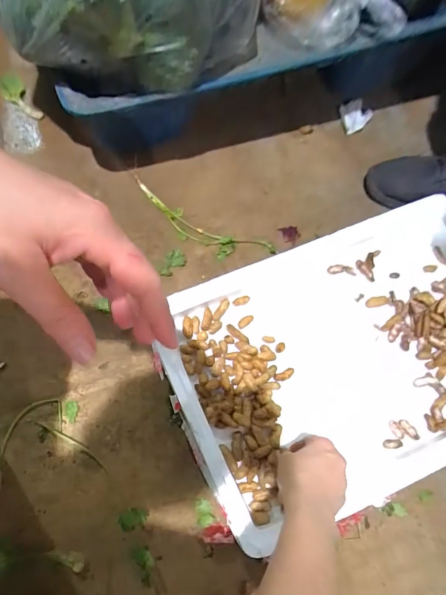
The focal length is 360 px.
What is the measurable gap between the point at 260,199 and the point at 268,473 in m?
0.463

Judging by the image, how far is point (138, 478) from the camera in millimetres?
467

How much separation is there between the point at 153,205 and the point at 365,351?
0.425 meters

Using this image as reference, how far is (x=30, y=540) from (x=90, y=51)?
2.145ft

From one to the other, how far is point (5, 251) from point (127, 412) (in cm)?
40.3

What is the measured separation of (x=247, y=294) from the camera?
57.0cm

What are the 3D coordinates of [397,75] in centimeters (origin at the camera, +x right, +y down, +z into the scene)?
(34.4, -43.9, 83.1)

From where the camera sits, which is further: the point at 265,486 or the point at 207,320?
the point at 207,320

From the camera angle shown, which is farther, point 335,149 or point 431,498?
point 335,149

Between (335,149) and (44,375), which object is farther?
(335,149)

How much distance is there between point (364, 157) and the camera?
0.756 meters

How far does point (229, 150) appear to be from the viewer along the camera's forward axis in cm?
71.8

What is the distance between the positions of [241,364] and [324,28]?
525mm

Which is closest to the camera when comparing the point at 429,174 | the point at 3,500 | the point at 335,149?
the point at 3,500

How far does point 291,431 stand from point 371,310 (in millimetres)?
236

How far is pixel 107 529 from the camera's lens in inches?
17.13

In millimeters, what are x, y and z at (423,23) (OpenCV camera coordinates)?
(311, -427, 668)

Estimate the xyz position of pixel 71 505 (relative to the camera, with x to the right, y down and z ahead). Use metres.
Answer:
(-0.209, 0.286, 0.441)

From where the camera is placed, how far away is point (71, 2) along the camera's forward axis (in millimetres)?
428

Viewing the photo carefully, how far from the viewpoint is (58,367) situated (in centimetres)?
50.8

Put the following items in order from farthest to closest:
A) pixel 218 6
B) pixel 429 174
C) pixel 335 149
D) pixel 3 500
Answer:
pixel 335 149 → pixel 429 174 → pixel 218 6 → pixel 3 500

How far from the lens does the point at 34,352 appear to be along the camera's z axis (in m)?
0.510

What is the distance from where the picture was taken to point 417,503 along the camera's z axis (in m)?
0.509
